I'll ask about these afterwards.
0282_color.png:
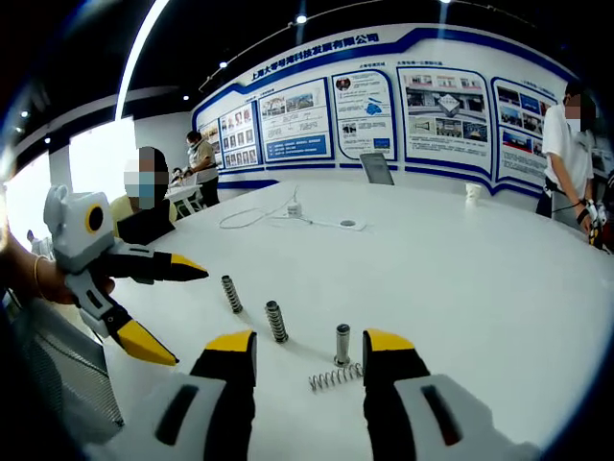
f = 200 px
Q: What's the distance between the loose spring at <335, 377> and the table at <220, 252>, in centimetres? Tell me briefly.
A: Approximately 37.4 cm.
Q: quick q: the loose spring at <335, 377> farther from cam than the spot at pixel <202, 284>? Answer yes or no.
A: No.
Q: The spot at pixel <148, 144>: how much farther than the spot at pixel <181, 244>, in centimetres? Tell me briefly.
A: Depth difference is 245.4 cm.
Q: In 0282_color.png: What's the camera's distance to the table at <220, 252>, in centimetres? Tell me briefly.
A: Maybe 43.7 cm.
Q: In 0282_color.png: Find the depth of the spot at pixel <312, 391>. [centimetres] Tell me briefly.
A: I'd estimate 15.1 cm.
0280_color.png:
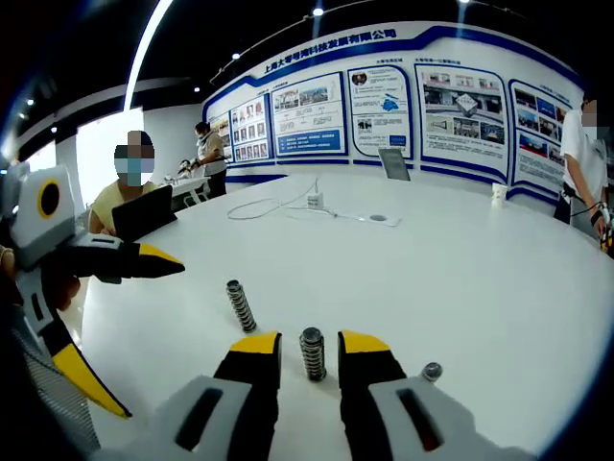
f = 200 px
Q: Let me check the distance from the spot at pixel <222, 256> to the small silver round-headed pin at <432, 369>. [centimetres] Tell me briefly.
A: Roughly 33.4 cm in a straight line.
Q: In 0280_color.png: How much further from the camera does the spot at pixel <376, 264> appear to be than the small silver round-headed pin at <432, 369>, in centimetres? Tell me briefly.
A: Around 20.1 cm, I think.
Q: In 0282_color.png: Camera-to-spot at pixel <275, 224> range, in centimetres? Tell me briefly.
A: Its depth is about 57.3 cm.
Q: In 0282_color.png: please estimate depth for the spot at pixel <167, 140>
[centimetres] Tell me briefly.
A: 331.7 cm from the camera.
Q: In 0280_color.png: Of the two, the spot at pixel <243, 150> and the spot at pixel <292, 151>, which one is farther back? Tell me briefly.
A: The spot at pixel <243, 150>, it's more distant.
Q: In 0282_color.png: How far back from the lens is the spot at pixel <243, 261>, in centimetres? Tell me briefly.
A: Depth: 39.1 cm.
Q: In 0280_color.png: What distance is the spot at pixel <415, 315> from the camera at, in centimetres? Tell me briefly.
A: Somewhere near 18.1 cm.
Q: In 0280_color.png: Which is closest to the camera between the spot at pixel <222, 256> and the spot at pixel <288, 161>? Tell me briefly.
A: Going with the spot at pixel <222, 256>.
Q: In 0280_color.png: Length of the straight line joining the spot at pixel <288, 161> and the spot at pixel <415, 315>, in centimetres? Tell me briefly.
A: My estimate is 289.1 cm.
